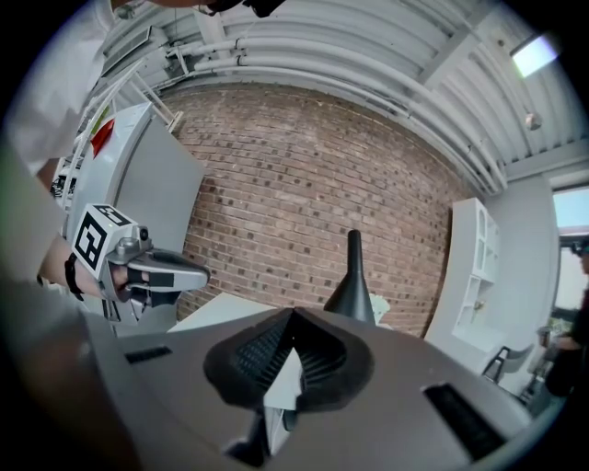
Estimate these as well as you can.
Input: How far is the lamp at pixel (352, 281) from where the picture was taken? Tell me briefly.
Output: Close to 339 millimetres.
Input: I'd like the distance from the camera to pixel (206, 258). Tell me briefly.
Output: Roughly 807 millimetres.
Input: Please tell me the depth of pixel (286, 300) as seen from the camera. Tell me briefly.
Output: 835 millimetres.
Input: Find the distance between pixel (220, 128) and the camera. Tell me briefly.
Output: Looks like 840 millimetres.
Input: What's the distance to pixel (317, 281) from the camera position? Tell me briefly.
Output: The camera is 854 millimetres from pixel (317, 281).
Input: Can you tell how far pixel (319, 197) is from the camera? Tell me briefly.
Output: Maybe 870 millimetres.
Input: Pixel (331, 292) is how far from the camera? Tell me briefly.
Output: 859 millimetres or so.
